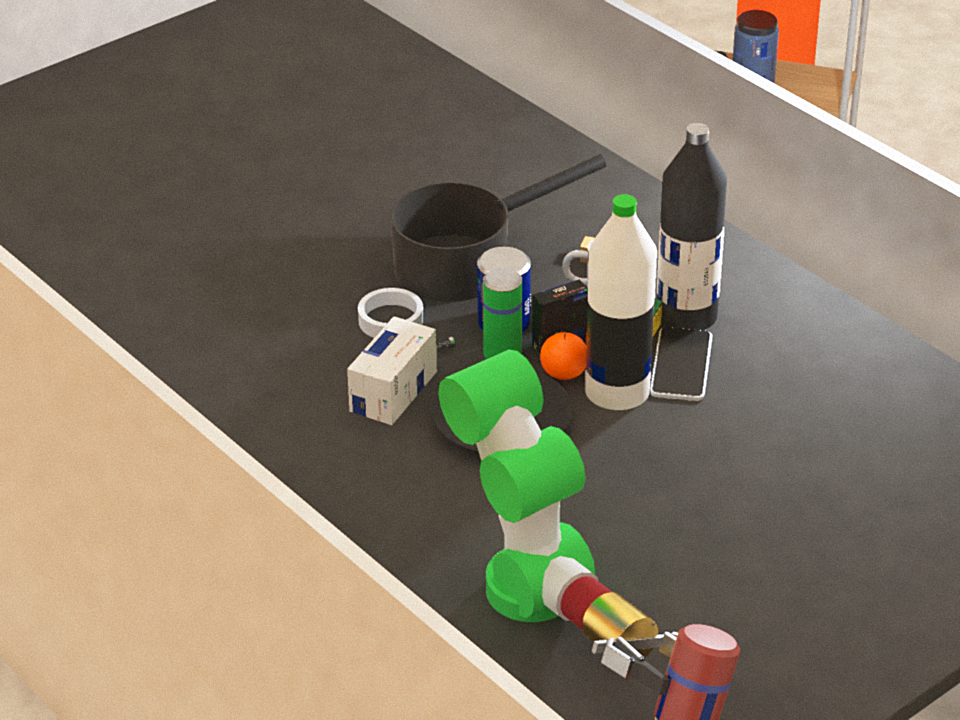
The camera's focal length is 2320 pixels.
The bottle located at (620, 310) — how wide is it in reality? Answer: 0.09m.
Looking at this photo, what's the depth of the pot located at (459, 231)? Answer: 3.45m.
